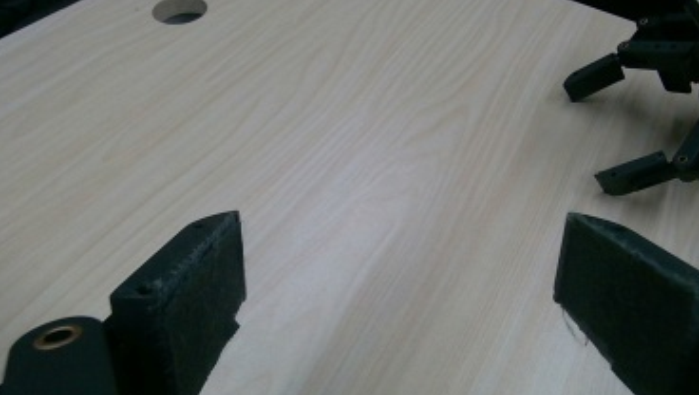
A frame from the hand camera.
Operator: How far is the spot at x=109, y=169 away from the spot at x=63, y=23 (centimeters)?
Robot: roughly 18.8 cm
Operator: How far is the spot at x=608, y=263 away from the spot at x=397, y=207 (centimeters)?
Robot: roughly 19.3 cm
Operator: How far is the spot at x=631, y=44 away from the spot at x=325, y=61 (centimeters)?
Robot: roughly 23.8 cm
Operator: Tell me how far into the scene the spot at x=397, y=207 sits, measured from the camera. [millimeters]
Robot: roughly 271 mm
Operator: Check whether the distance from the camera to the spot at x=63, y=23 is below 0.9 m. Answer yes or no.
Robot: yes
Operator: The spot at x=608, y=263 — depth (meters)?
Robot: roughly 0.078 m
